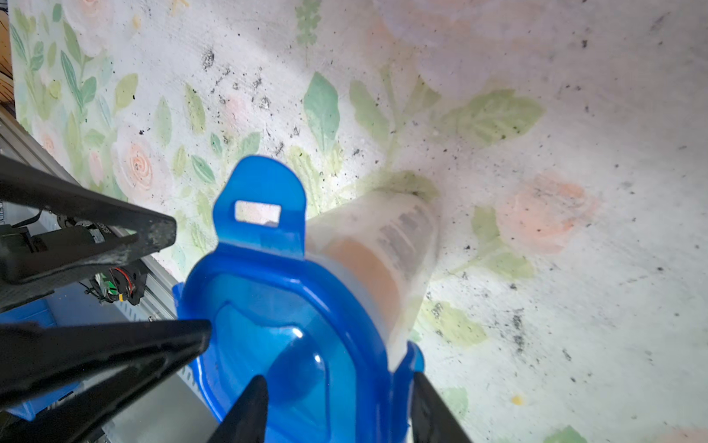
Q: Depth-wise, the spot at (77, 406) or the spot at (340, 19): which comes first?
A: The spot at (77, 406).
Q: What's the spatial distance between the spot at (500, 176) and the spot at (445, 438), in cm? Roughly is fine.
A: Roughly 16cm.
Q: Is the distance from the camera to the spot at (445, 438) smaller than the distance from the camera to the spot at (364, 159)? Write 1 for yes and 0 for no.
A: 1
Q: What is the distance between the spot at (388, 59) and the spot at (558, 361), measured point to point, in cm? Roughly is fine.
A: Roughly 22cm.
Q: distance camera the spot at (558, 361)
Measure in cm. Roughly is fine.
A: Roughly 21cm.
